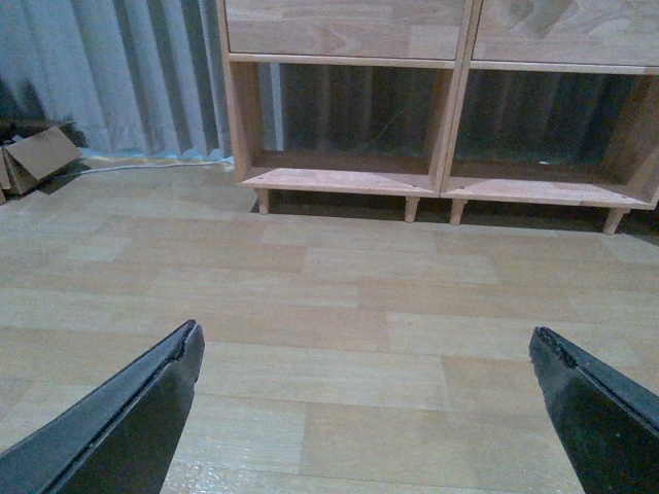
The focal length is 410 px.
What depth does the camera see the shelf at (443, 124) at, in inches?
Approx. 43.6 inches.

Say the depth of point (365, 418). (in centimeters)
Approx. 68.1 centimeters.

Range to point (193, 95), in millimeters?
Approx. 1485 millimeters.

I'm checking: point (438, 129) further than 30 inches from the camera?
Yes.

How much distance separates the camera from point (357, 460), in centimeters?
Approx. 62.0 centimeters.

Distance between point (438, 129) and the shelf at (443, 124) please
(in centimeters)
Approx. 6.9 centimeters.

